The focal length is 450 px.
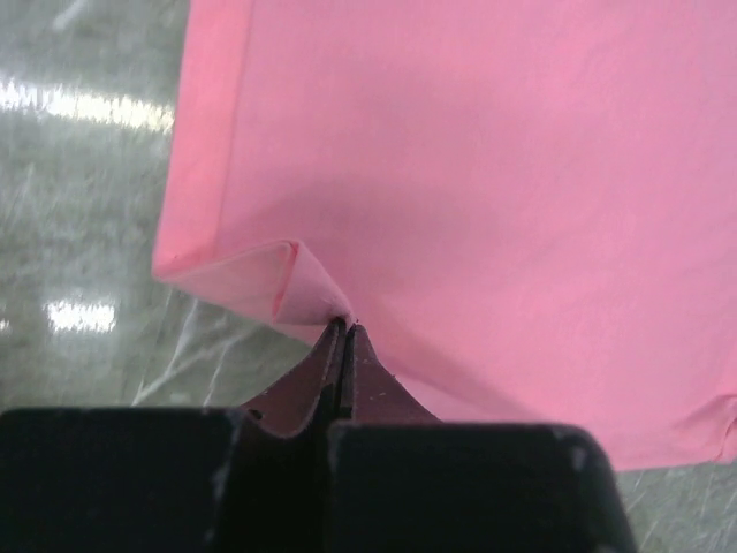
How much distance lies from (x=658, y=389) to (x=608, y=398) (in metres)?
0.050

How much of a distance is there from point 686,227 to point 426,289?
201 mm

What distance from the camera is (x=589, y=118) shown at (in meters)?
0.253

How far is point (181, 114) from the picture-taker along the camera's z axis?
0.181 metres

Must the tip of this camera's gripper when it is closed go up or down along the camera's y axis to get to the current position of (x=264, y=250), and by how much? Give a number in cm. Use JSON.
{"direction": "up", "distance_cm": 3.0}

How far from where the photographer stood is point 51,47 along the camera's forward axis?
0.531 feet

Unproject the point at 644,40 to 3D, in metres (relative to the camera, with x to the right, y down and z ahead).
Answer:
(0.159, -0.136, 0.255)

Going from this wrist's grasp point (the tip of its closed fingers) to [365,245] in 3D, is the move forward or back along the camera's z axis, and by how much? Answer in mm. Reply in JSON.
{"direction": "forward", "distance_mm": 72}

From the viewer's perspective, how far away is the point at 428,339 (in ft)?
0.812

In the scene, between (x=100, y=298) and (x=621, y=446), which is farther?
(x=621, y=446)

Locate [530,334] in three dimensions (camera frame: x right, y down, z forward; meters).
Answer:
(0.100, 0.034, 0.274)

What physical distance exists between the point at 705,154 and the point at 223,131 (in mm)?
302

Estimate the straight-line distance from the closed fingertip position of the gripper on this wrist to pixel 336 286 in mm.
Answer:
58

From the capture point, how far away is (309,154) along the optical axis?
0.203 metres

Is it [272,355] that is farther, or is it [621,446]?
[621,446]

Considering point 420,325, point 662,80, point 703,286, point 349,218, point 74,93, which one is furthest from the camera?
point 703,286

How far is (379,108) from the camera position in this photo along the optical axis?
21.0 cm

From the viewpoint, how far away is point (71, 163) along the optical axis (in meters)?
0.172

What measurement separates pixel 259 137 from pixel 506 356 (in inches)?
7.30

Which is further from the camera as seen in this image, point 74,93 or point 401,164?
point 401,164

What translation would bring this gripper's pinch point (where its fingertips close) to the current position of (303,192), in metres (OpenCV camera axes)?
(-0.023, -0.057, 0.057)

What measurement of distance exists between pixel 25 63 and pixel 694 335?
0.422 meters

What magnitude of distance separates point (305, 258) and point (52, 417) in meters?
0.168

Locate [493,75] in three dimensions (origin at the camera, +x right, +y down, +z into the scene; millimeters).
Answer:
(64, -103, 227)

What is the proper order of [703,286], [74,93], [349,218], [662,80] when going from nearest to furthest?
1. [74,93]
2. [349,218]
3. [662,80]
4. [703,286]

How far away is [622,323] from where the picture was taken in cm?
30.1

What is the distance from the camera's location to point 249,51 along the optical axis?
0.608 ft
